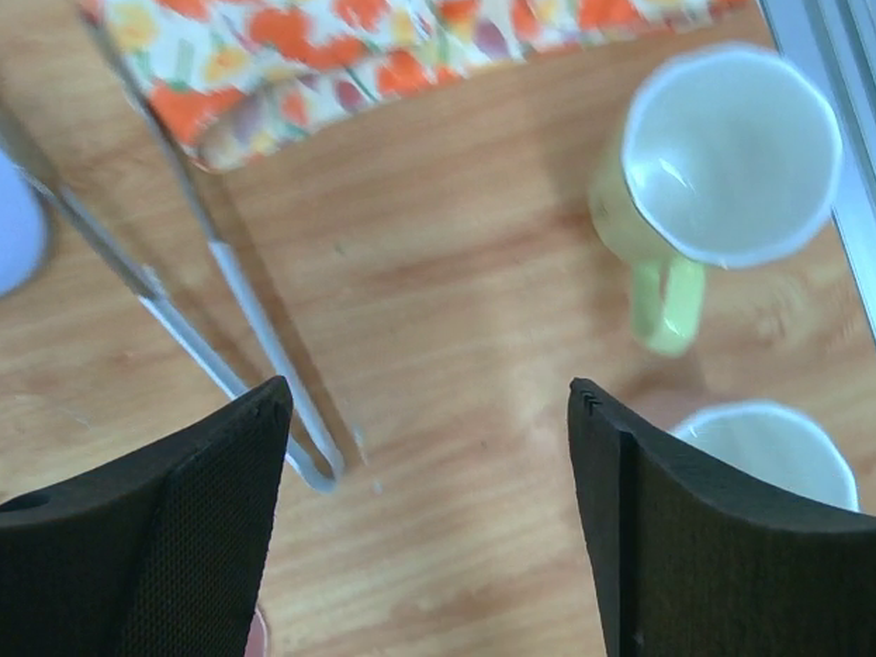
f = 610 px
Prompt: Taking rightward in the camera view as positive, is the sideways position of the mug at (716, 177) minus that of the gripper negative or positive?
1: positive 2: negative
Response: 1

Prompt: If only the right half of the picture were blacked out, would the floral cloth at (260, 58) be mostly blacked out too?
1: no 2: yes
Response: 1

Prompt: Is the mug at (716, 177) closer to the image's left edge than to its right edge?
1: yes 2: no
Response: 2

